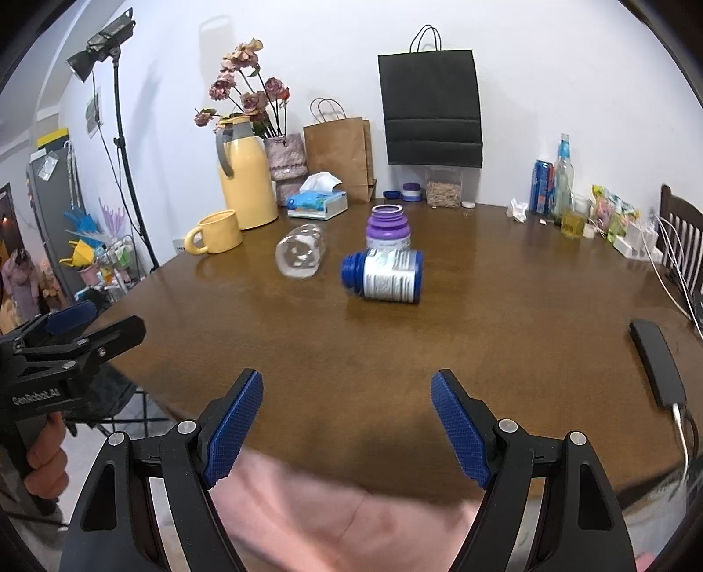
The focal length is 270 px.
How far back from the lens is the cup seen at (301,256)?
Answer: ~398 mm.
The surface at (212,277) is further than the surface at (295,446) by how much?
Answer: ~266 mm.
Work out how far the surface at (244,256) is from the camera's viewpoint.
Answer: ~521 mm.
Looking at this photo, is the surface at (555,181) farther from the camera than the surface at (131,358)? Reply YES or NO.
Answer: YES.
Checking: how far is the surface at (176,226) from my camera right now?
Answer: ~1222 mm.
